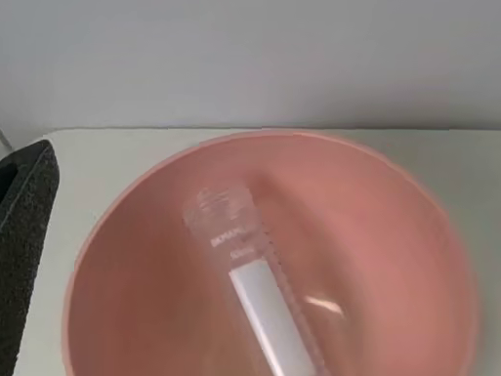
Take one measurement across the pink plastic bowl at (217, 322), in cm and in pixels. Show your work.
True span ≈ 14.7 cm
Edge pixels: (63, 322), (477, 322)
Span in the image = 477 - 63 = 414 px
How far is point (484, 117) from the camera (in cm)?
34.9
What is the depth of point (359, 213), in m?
0.279
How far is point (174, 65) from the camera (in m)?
0.334
